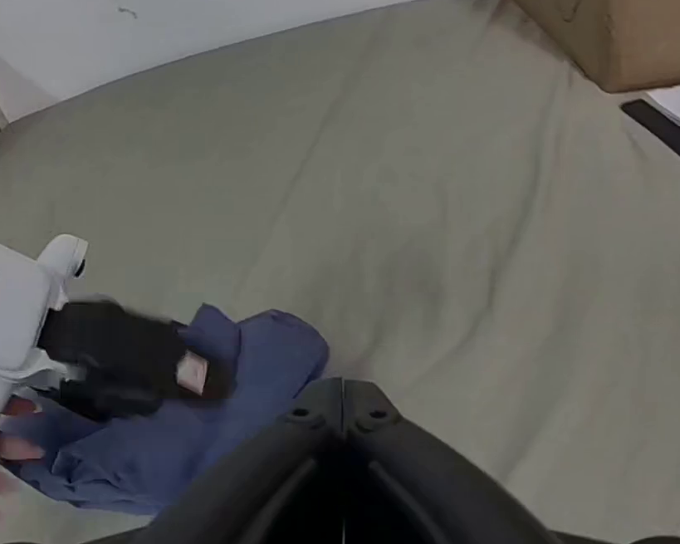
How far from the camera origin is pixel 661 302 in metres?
0.31

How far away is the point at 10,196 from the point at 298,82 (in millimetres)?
595

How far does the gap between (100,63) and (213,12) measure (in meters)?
0.37

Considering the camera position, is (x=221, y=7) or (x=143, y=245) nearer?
(x=143, y=245)

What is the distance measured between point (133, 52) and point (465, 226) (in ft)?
3.54

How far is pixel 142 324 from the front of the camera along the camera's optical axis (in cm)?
24.8

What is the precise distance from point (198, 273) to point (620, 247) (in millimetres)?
397

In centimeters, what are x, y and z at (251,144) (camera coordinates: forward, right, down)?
(63.4, -12.4, -17.5)

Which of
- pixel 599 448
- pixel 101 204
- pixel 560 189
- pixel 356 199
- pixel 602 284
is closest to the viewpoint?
pixel 599 448

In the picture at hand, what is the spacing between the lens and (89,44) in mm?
1058

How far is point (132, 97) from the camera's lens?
3.126 ft

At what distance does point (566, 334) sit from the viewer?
1.063 ft

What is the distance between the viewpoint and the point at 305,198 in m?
0.51

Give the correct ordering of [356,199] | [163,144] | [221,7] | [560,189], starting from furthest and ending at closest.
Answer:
1. [221,7]
2. [163,144]
3. [356,199]
4. [560,189]

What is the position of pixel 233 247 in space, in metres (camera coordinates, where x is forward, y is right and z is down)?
(0.483, -0.110, -0.024)

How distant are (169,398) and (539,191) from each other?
0.37 metres

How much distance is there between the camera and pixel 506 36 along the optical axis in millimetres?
706

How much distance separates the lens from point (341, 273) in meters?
0.42

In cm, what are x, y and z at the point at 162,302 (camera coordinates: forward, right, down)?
(44.9, -17.5, 3.4)

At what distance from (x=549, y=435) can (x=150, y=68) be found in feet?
4.01

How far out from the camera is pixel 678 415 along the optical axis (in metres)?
0.26

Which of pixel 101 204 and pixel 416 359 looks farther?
pixel 101 204
